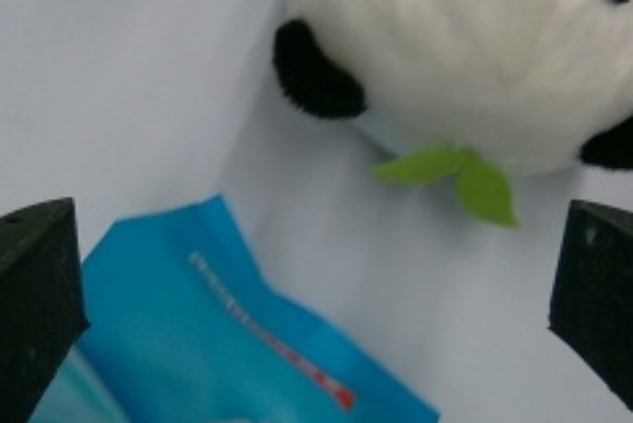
(1) Sweeping sideways from the photo's centre, which direction gets you to the edge without ever passing the wipe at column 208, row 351, right or left?
Solution: Right
(2) Which way, right or left, would the green leaf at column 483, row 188 travel in the picture if someone kicked it straight at the wipe?
Solution: Left
(3) If y grows downward from the top of the photo, does the wipe have a smaller y than the green leaf?
Solution: No
(4) Reading the picture as a north-up map, is the green leaf further north than the wipe?
Solution: Yes
